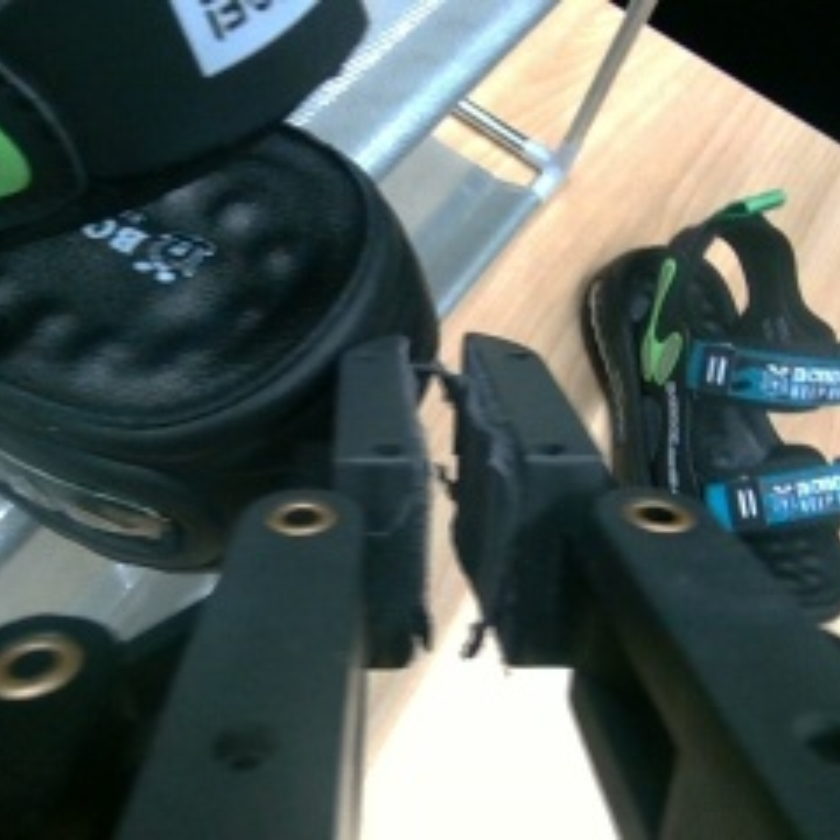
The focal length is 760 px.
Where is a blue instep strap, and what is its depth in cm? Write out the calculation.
Pixel: (782, 379)
Opposite edges: (776, 408), (780, 352)
Size in the image = sqrt((780 - 776)^2 + (408 - 352)^2) = 56 px
Physical size: about 2.1 cm
Depth = focal length * physical size / size in the image = 760 * 2.1 / 56 = 28.5 cm
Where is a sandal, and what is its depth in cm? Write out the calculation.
Pixel: (705, 365)
Opposite edges: (665, 248), (835, 612)
Size in the image = sqrt((835 - 665)^2 + (612 - 248)^2) = 402 px
Physical size: about 16.3 cm
Depth = focal length * physical size / size in the image = 760 * 16.3 / 402 = 30.8 cm
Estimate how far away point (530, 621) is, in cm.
9.0
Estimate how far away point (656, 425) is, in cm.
32.3
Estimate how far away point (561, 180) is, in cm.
41.4
